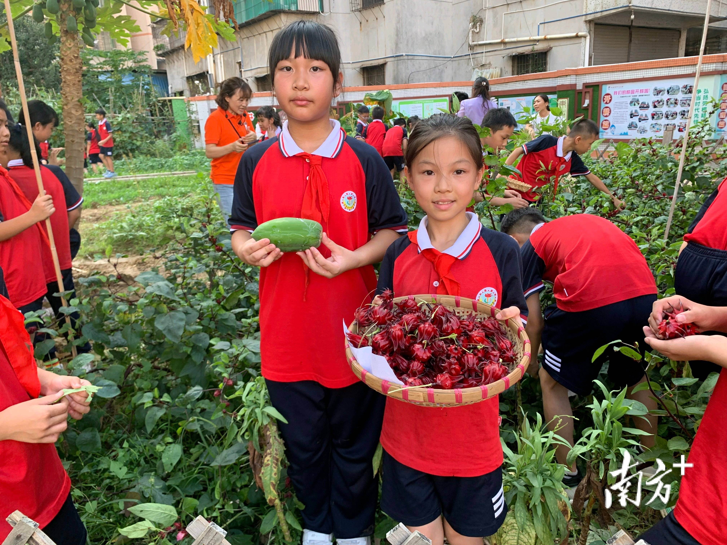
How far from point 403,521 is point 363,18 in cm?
2062

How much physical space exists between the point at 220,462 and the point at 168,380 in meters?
1.22

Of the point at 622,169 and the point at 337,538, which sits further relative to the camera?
the point at 622,169

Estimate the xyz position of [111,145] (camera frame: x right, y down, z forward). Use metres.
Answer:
(-7.26, -3.65, 14.66)

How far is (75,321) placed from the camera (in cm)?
306

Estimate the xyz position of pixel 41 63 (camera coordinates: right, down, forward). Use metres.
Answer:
(-15.02, -9.72, 23.69)

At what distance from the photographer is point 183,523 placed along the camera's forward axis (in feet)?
7.52

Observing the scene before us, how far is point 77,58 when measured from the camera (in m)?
3.52

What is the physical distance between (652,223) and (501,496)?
2986 millimetres

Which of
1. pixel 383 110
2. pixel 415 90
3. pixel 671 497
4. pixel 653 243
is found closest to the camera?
pixel 671 497

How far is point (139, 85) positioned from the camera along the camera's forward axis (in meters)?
22.6

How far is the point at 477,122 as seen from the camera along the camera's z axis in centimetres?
686

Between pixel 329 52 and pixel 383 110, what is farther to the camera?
pixel 383 110

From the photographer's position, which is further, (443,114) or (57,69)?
(57,69)

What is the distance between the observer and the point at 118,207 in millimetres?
10445

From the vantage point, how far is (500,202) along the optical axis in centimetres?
329

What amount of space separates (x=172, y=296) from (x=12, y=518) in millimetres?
1424

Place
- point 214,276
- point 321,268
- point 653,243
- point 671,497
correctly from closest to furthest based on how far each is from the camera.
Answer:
1. point 321,268
2. point 671,497
3. point 653,243
4. point 214,276

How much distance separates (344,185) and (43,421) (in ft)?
3.97

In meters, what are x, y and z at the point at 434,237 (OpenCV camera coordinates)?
(0.27, -0.13, 1.92)

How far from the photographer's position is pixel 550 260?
2.72 metres

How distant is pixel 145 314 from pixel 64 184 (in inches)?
67.6

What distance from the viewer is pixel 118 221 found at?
8695 mm
